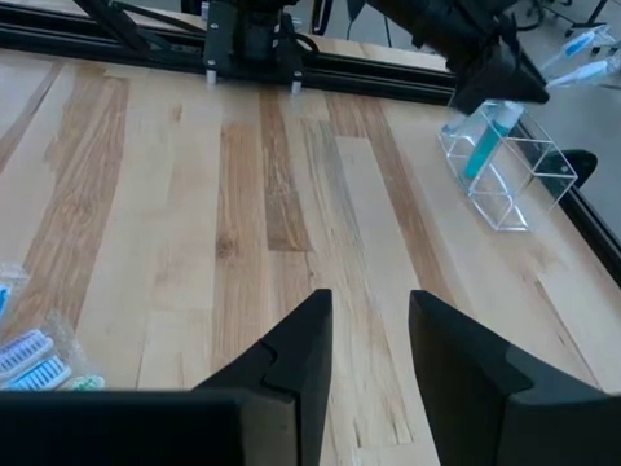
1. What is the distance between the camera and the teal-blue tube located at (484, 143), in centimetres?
approximately 46.2 centimetres
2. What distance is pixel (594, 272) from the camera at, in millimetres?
approximately 422 millimetres
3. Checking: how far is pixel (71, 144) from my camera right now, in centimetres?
approximately 40.6 centimetres
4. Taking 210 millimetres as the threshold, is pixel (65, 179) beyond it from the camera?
yep
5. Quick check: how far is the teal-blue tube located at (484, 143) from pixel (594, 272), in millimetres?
approximately 179 millimetres
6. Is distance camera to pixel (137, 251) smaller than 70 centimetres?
yep
